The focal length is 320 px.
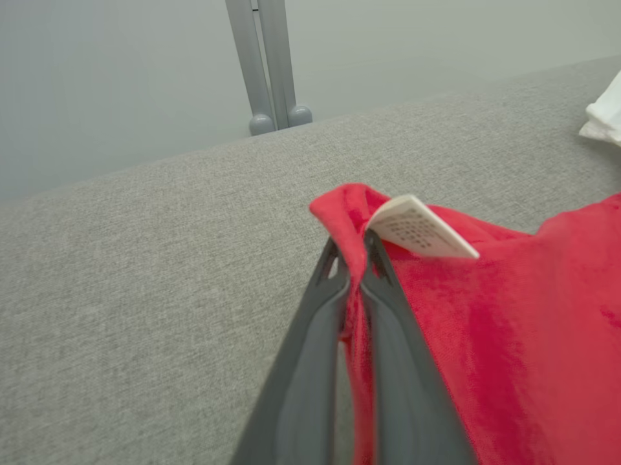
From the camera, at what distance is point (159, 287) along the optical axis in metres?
0.151

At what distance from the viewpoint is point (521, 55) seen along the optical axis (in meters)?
0.619

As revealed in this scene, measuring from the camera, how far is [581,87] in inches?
10.51

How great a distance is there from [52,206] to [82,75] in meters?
0.305

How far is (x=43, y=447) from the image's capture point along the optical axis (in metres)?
0.111

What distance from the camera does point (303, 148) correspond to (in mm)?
227

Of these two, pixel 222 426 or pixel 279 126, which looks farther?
pixel 279 126

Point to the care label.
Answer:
[418, 230]

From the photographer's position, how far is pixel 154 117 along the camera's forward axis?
477 mm

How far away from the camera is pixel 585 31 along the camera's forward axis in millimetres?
634

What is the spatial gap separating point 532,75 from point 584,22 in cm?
59.4

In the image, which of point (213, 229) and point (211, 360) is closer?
point (211, 360)

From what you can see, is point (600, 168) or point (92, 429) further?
point (600, 168)

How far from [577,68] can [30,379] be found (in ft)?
1.596

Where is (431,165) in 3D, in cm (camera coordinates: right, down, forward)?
(7.8, -4.3, 19.5)

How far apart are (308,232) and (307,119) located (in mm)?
438

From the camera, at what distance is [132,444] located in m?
0.109

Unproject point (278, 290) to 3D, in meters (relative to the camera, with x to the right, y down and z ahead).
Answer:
(-0.014, 0.026, 0.143)
